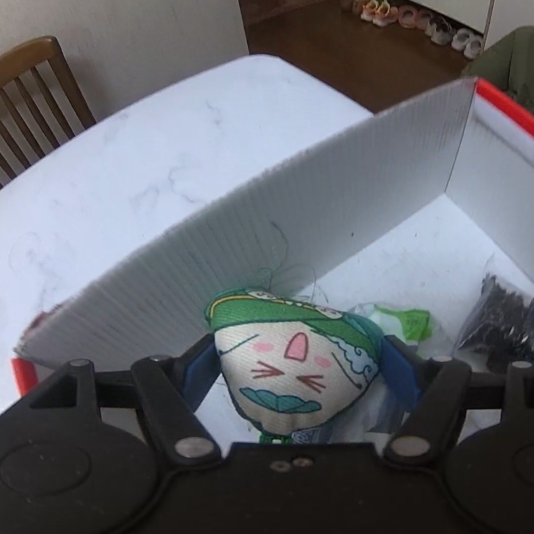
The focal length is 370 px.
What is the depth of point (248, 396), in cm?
12.2
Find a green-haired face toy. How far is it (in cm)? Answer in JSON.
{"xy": [296, 363], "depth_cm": 12.6}
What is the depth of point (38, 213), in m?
0.30
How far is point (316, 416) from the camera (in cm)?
12.5
